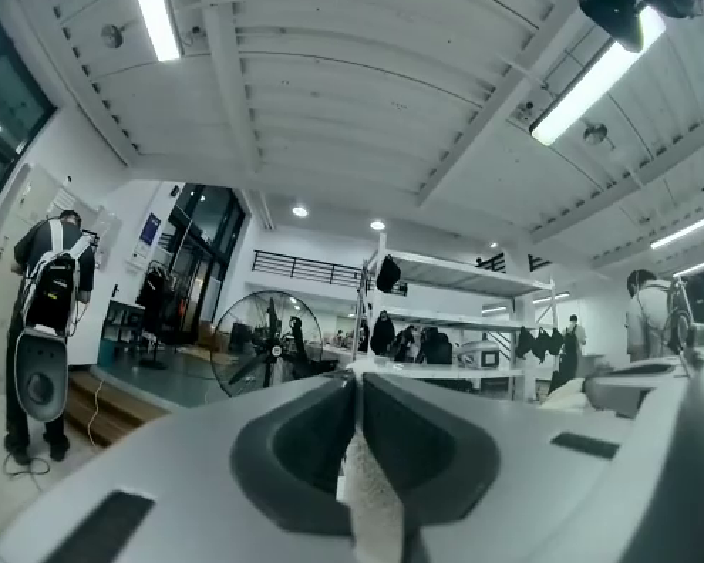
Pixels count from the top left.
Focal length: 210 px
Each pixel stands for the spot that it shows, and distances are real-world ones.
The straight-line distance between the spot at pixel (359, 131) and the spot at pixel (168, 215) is 11.2 ft.
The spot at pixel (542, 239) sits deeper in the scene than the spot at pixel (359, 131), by 2.5 ft.
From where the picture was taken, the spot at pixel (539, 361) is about 5.2 ft away.
